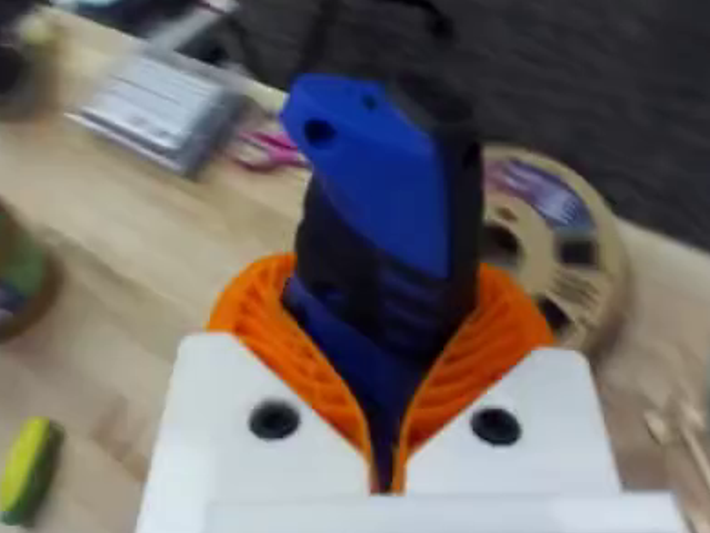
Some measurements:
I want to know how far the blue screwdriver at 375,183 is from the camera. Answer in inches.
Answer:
6.4
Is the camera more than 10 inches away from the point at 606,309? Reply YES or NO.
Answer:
YES
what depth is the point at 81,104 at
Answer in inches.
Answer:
34.2
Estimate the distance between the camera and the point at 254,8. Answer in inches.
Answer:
91.6
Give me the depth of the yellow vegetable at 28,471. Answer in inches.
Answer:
23.2
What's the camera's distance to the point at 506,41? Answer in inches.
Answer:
78.2
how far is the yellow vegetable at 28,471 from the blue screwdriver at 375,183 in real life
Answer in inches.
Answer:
21.7
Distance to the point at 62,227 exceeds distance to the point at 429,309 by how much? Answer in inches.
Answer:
24.2
